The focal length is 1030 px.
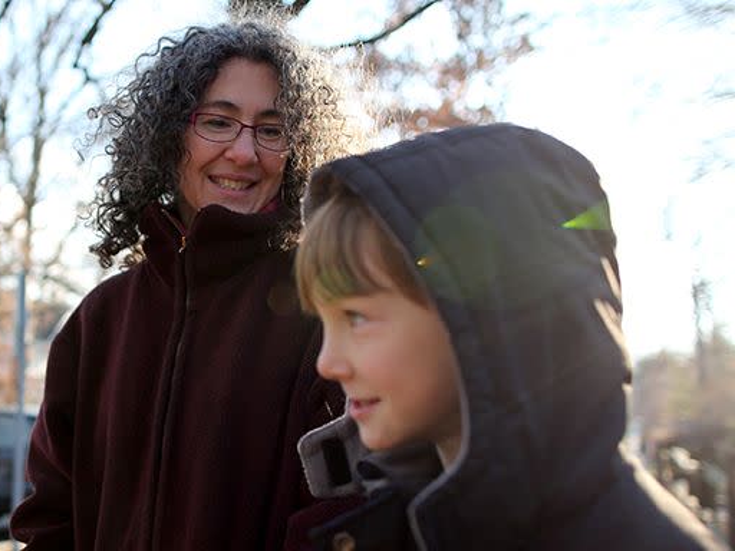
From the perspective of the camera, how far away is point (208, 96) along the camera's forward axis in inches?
90.0

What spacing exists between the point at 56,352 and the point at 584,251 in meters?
1.42

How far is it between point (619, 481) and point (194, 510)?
3.09 ft

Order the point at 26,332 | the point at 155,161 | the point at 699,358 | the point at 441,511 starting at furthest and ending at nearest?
the point at 699,358 > the point at 26,332 > the point at 155,161 > the point at 441,511

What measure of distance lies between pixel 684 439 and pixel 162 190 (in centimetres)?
1727

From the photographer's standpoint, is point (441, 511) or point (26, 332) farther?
point (26, 332)

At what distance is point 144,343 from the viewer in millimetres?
2231

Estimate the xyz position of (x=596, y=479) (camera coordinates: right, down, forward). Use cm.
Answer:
(29, 26, 130)

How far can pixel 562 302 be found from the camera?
1334 mm

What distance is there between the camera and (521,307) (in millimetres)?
1322

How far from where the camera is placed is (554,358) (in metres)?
1.33

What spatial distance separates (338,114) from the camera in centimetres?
241

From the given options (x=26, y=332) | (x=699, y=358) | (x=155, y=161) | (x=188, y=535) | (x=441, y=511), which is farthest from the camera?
(x=699, y=358)

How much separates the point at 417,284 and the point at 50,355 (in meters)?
1.25

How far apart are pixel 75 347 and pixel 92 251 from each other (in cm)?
33

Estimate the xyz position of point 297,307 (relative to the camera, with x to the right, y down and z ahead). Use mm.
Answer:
(-143, 66, 2122)

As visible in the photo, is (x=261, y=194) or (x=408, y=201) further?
(x=261, y=194)

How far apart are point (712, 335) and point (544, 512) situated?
31.5 m

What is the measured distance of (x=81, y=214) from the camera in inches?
106

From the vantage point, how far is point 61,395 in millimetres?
2350

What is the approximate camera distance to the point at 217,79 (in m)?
2.30

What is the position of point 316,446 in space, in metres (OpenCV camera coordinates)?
(-0.09, 0.29, 1.77)
